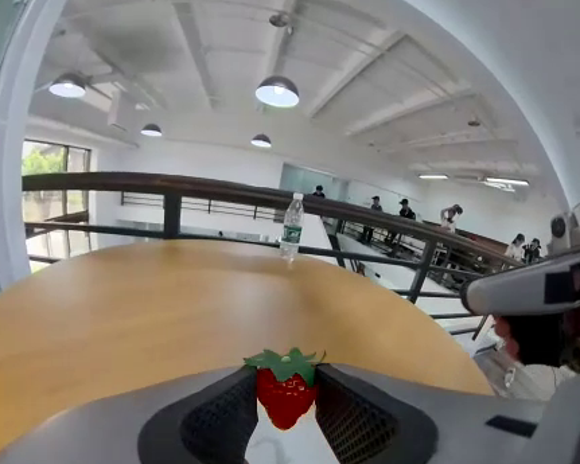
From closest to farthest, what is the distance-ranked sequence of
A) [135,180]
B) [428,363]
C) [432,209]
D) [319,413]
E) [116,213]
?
1. [319,413]
2. [428,363]
3. [135,180]
4. [116,213]
5. [432,209]

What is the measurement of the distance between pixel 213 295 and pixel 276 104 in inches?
104.35

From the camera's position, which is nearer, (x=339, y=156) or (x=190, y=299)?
(x=190, y=299)

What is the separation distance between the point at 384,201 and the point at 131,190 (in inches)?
281.28

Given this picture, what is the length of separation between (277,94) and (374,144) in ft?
16.571

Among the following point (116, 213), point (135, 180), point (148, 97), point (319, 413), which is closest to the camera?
point (319, 413)

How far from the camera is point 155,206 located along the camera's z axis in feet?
18.416

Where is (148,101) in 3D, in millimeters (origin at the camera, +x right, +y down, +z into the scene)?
(-3558, -3512, 4248)

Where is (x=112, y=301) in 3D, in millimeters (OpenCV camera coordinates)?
(-314, 112, 271)

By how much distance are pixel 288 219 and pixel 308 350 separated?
1.504ft

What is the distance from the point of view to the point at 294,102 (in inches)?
90.45

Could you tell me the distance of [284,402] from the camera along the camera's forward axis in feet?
0.257

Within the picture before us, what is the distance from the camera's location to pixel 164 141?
5.336m

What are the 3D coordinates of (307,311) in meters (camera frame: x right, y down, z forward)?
(0.036, 0.158, 0.381)

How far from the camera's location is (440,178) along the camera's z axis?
5.950 metres

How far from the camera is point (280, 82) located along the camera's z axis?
6.753 ft

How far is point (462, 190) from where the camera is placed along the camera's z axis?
5485 mm

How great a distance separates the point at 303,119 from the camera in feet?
19.269

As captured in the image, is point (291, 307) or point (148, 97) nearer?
point (291, 307)

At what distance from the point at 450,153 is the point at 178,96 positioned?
7.543 metres

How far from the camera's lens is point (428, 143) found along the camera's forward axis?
15.609ft

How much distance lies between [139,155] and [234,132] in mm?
2996

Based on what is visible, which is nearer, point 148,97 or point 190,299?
point 190,299
